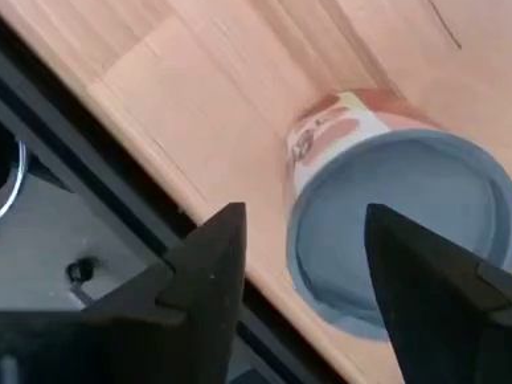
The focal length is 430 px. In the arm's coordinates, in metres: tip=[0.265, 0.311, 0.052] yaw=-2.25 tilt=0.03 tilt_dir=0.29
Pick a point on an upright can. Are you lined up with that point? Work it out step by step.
Upright can: at (344, 212)
Where the gripper would land: (313, 210)
Error right in the picture ≈ 0.008 m
Error up in the picture ≈ -0.002 m
Picture right, in the arm's axes = (cos(yaw), sin(yaw)) = (cos(-2.25), sin(-2.25)) = (-0.628, -0.778)
Picture up, in the arm's axes = (-sin(yaw), cos(yaw)) = (0.778, -0.628)
Move = error right · picture right + error up · picture up = 0.008 · (-0.628, -0.778) + (-0.002) · (0.778, -0.628) = (-0.007, -0.005) m
Target = tip + move = (0.265, 0.311) + (-0.007, -0.005) = (0.258, 0.306) m
Distance to move = √((-0.007)² + (-0.005)²) = 0.009 m
Lined up (within 0.02 m)? 0.009 < 0.02, so yes
